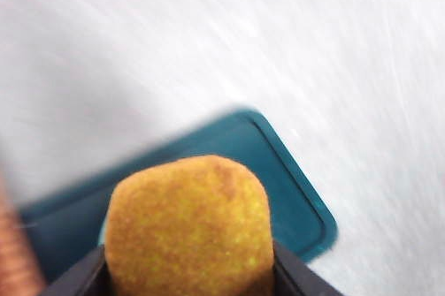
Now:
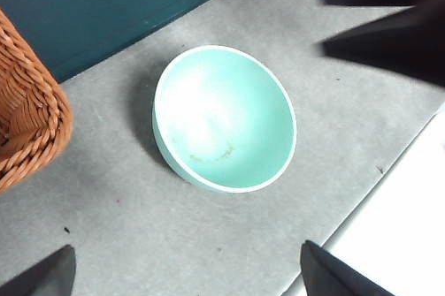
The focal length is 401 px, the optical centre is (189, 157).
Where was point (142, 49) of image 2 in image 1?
out of view
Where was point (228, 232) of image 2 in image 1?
out of view
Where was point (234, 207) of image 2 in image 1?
out of view
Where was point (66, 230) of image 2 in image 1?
out of view
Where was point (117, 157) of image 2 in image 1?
out of view
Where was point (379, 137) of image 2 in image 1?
out of view
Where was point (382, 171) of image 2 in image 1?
out of view
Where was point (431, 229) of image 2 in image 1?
out of view
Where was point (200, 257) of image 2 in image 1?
out of view
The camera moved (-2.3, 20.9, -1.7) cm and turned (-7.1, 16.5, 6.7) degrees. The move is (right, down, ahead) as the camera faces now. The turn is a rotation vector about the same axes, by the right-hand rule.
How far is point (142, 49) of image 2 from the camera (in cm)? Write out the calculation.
Same point in image 1: out of view, so can't triangulate
Depth: about 36.1 cm
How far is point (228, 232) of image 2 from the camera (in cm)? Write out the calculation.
Same point in image 1: out of view, so can't triangulate
Depth: about 34.0 cm
